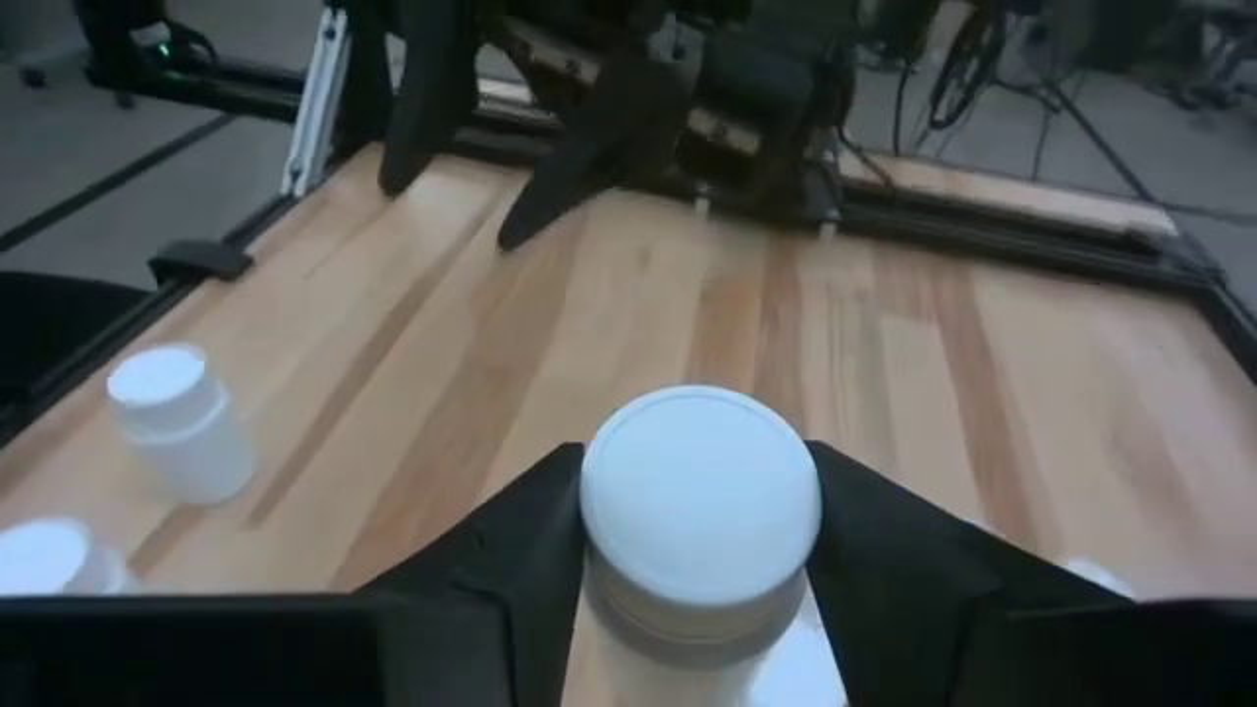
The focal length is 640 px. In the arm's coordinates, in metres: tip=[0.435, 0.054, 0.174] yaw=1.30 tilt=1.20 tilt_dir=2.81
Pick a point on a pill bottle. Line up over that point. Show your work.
Pill bottle: pixel (700, 488)
Spot straight below the gripper: (691, 466)
Offset right in the picture ≈ -0.002 m
Offset up in the picture ≈ -0.013 m
Picture right, in the arm's axes = (cos(yaw), sin(yaw)) = (cos(1.30), sin(1.30)) = (0.267, 0.964)
Picture up, in the arm's axes = (-sin(yaw), cos(yaw)) = (-0.964, 0.267)
Move = offset right × picture right + offset up × picture up = -0.002 × (0.267, 0.964) + (-0.013) × (-0.964, 0.267) = (0.012, -0.005) m
Target = tip + move = (0.435, 0.054) + (0.012, -0.005) = (0.447, 0.049) m
Distance to move = √(0.012² + (-0.005)²) = 0.013 m
Lined up to begin with (within 0.02 m)? 0.013 < 0.02, so yes
